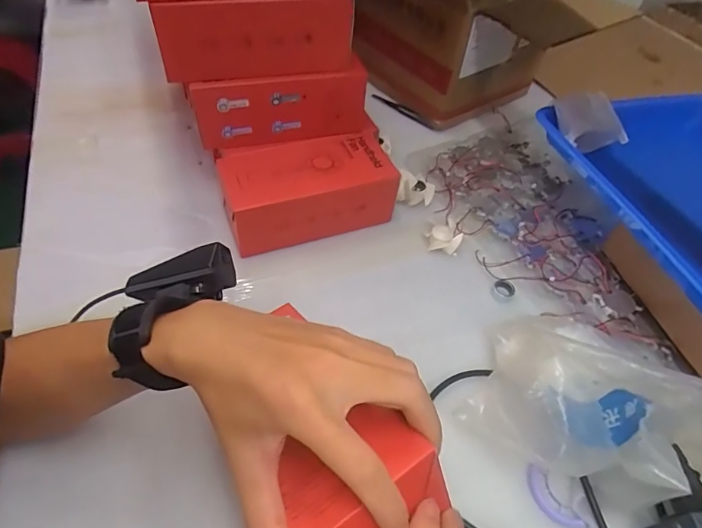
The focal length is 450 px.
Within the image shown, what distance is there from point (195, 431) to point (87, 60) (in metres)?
0.792

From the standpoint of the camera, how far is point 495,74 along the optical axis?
2.152 feet

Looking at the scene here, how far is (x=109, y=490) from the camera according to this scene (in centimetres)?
34.8

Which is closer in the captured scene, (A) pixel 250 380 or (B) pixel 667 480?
(A) pixel 250 380

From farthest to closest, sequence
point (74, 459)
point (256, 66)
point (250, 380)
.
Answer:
point (256, 66), point (74, 459), point (250, 380)

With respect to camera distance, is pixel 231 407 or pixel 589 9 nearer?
pixel 231 407

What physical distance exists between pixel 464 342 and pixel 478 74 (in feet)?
1.278

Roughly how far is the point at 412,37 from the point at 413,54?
2.9cm

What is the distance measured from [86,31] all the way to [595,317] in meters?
0.932

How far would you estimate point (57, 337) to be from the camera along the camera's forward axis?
1.004 feet

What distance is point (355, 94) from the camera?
0.490 metres

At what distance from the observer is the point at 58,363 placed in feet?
0.932

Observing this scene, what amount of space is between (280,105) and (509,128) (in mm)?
362

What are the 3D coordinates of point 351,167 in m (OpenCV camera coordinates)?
(0.001, -0.104, 0.487)

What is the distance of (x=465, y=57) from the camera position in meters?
0.592

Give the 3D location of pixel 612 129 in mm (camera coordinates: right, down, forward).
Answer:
(290, -149, 504)

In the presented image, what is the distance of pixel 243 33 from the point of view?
41.2cm

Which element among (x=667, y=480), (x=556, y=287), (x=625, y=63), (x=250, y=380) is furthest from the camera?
(x=625, y=63)

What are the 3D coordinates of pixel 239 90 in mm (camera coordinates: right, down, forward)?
(-111, -173, 446)

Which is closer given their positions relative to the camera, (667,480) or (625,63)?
(667,480)

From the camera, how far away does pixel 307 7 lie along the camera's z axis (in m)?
0.415

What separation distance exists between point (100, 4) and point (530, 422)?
3.299 ft

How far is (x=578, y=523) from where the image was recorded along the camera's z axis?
0.349 meters
